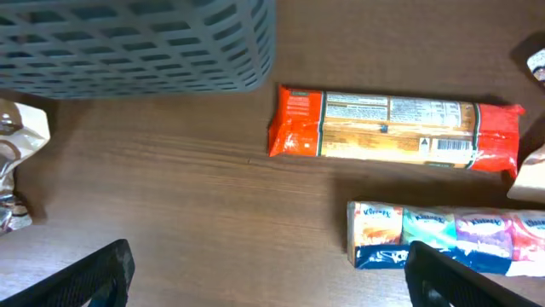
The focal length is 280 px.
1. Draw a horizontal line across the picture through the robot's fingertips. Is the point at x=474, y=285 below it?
Yes.
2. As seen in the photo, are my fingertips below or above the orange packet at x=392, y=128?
In the photo, the fingertips are below the orange packet at x=392, y=128.
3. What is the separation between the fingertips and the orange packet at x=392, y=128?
I'd put it at 0.294 m.
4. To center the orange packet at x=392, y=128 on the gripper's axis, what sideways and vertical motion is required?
It's 0.149 m to the right and 0.042 m down in the gripper's frame.
